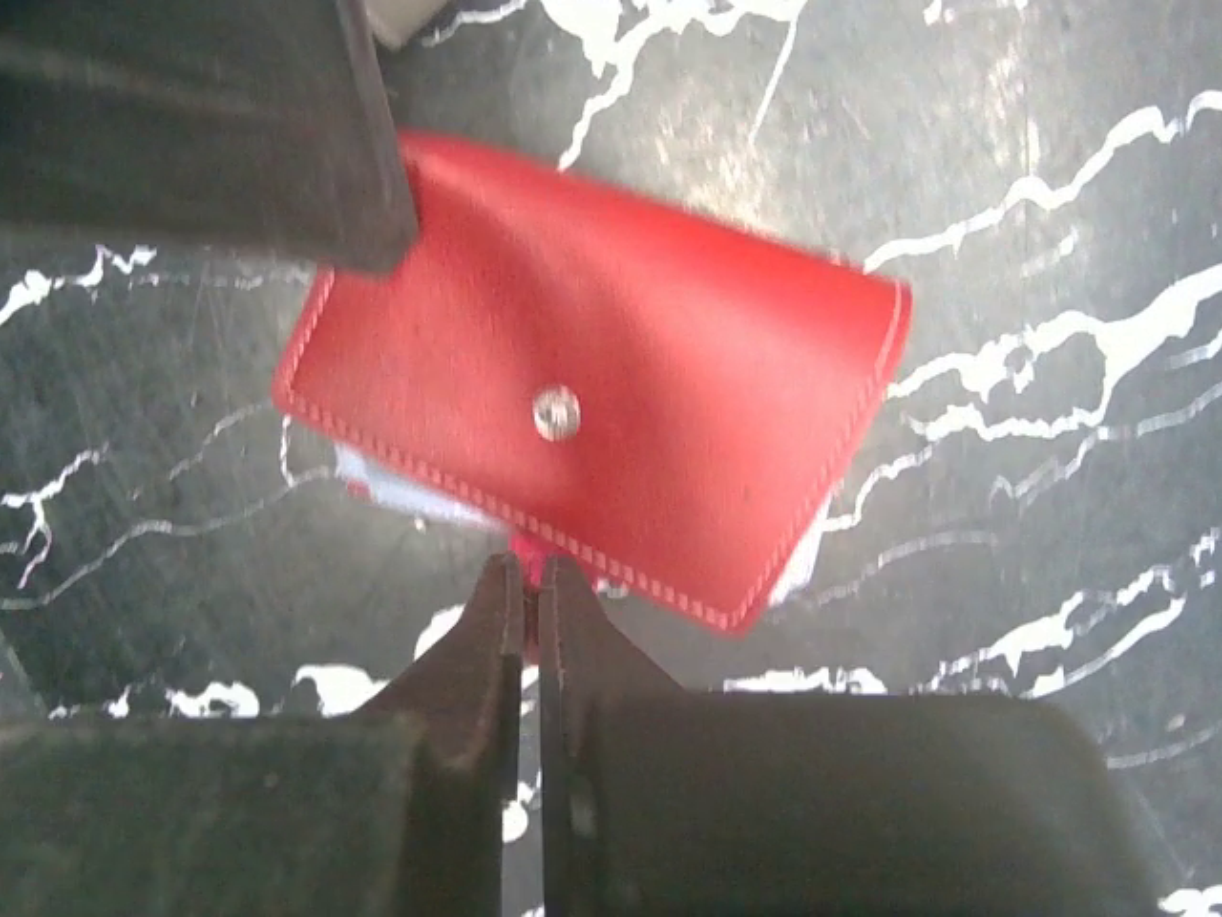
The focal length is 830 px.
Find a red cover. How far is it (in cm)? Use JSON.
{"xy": [716, 339], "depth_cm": 14.8}
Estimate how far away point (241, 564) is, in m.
0.199
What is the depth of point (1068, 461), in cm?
18.0
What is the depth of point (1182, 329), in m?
0.171
